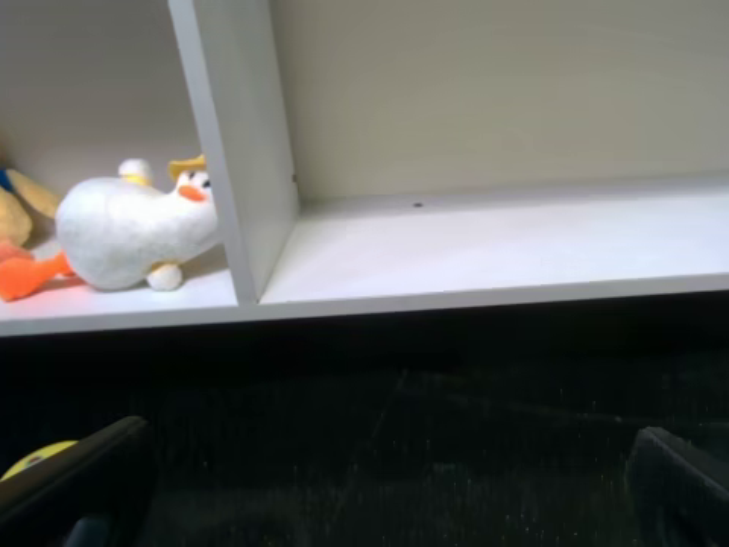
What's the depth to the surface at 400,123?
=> Its depth is about 0.457 m.
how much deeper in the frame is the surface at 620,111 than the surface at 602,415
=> Estimated 0.138 m.
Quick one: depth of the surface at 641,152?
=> 0.465 m.
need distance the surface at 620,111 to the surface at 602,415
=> Roughly 0.291 m in a straight line.
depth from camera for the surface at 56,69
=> Close to 0.417 m.
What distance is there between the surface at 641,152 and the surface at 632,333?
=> I'd say 0.194 m.
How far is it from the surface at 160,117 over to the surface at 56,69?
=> Straight line: 0.084 m.
